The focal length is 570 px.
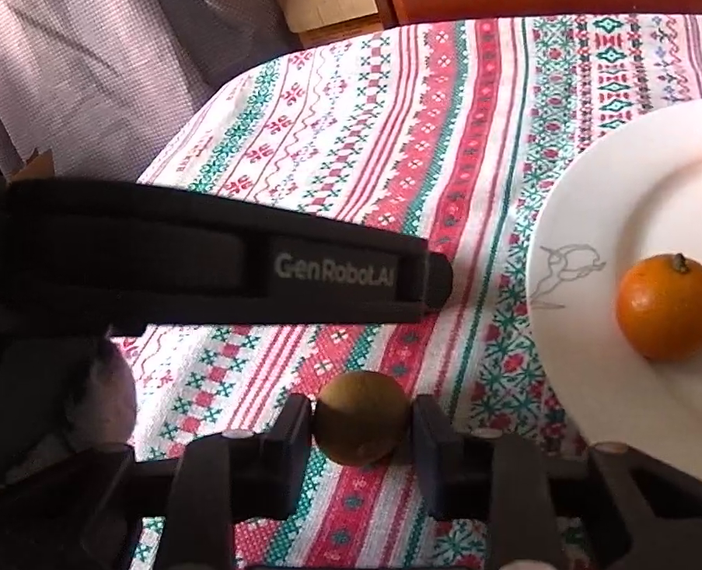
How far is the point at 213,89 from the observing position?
521mm

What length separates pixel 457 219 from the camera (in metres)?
0.232

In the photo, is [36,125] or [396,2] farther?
[36,125]

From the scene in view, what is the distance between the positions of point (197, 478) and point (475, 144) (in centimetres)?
22.2

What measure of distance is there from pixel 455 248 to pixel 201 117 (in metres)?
0.237

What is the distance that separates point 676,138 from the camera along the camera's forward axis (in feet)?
0.676

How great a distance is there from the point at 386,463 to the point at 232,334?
8.8 centimetres

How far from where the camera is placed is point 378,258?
10.9 centimetres

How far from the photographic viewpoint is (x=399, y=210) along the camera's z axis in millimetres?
243

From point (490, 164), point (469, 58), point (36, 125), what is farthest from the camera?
point (36, 125)

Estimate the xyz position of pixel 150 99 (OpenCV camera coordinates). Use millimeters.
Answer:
(-191, -176, 508)

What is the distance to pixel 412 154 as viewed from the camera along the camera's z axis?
0.912 ft

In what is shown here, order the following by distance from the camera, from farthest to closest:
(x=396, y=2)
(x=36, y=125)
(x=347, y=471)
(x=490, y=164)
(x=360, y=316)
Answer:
(x=36, y=125)
(x=396, y=2)
(x=490, y=164)
(x=347, y=471)
(x=360, y=316)

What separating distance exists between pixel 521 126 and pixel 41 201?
0.234 metres

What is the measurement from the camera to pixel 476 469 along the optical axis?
0.096 metres

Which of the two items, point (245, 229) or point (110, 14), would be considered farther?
point (110, 14)

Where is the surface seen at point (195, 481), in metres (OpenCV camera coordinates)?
(-0.023, 0.029, 0.079)

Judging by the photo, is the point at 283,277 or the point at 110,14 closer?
the point at 283,277

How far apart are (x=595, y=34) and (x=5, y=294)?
0.308m

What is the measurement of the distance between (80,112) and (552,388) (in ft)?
1.733

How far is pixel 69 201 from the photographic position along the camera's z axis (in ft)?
0.236

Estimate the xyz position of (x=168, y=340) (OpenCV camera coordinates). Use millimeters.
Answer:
(-76, 23, 233)

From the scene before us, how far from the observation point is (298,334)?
21.6 cm
